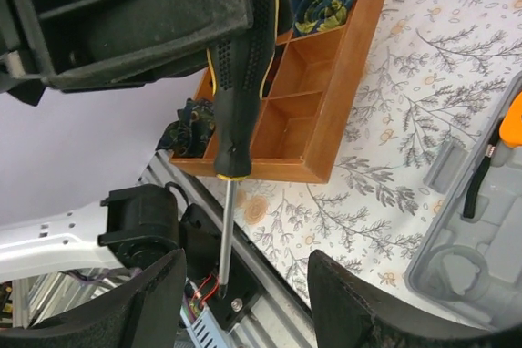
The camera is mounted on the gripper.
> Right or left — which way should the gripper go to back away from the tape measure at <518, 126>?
left
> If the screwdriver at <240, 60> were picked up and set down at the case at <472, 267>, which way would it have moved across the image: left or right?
right
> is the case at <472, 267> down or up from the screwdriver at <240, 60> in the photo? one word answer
down
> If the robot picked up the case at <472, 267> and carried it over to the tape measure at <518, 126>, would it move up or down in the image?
up
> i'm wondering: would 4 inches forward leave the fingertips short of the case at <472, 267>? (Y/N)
N
